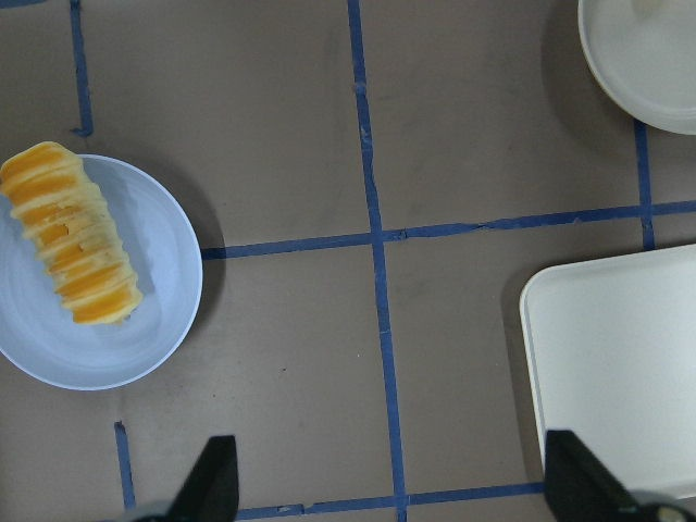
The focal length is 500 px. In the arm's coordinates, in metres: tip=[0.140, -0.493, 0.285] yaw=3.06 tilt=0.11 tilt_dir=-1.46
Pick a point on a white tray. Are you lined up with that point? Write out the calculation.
White tray: at (610, 323)
Spot straight below the gripper: (372, 330)
Gap right in the image ≈ 0.209 m
Gap up in the image ≈ 0.004 m
Image right, in the arm's axes = (cos(yaw), sin(yaw)) = (cos(3.06), sin(3.06)) = (-0.997, 0.082)
Image up, in the arm's axes = (-sin(yaw), cos(yaw)) = (-0.082, -0.997)
Move = gap right × image right + gap up × image up = 0.209 × (-0.997, 0.082) + 0.004 × (-0.082, -0.997) = (-0.209, 0.013) m
New position = tip + move = (0.140, -0.493) + (-0.209, 0.013) = (-0.069, -0.480) m
Distance to move = √((-0.209)² + 0.013²) = 0.209 m
Lined up (within 0.02 m)? 0.209 ≥ 0.02, so no
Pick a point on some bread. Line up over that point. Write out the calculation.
Bread: at (61, 209)
Spot straight below the gripper: (372, 330)
Gap right in the image ≈ -0.242 m
Gap up in the image ≈ 0.105 m
Image right, in the arm's axes = (cos(yaw), sin(yaw)) = (cos(3.06), sin(3.06)) = (-0.997, 0.082)
Image up, in the arm's axes = (-sin(yaw), cos(yaw)) = (-0.082, -0.997)
Move = gap right × image right + gap up × image up = -0.242 × (-0.997, 0.082) + 0.105 × (-0.082, -0.997) = (0.233, -0.125) m
New position = tip + move = (0.140, -0.493) + (0.233, -0.125) = (0.373, -0.618) m
Distance to move = √(0.233² + (-0.125)²) = 0.264 m
Lined up before the move (within 0.02 m)? 0.264 ≥ 0.02, so no
